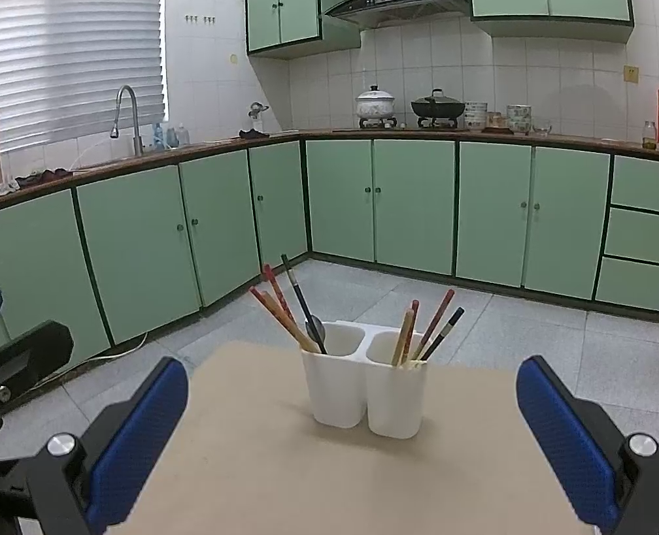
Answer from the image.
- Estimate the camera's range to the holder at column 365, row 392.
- 0.47m.
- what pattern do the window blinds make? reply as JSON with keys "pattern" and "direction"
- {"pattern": "parallel slats", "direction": "horizontal"}
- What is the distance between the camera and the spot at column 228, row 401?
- 0.55m.
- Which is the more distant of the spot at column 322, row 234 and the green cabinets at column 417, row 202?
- The spot at column 322, row 234.
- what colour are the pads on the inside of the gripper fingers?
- Dark blue
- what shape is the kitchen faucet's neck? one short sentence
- It rises straight up and curves over at the top like a hook.
